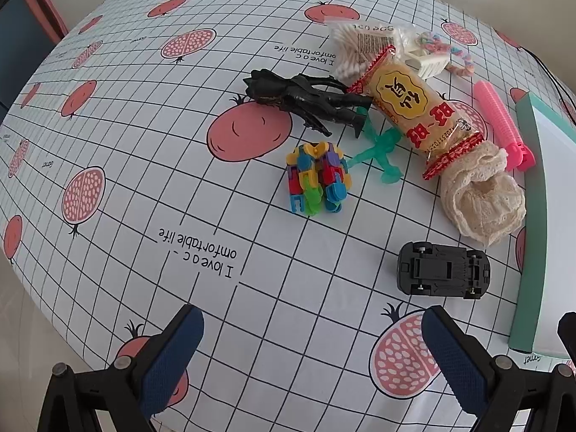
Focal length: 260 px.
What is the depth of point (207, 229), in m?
0.18
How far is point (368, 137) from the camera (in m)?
0.20
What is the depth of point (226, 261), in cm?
17.3
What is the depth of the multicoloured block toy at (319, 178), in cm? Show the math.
True span ≈ 3.8 cm
Endpoints: (315, 143), (322, 202)
Span in the image = sqrt((322 - 315)^2 + (202 - 143)^2) = 59 px
Depth = focal length * true span / span in the image = 260 * 3.8 / 59 = 16.7 cm
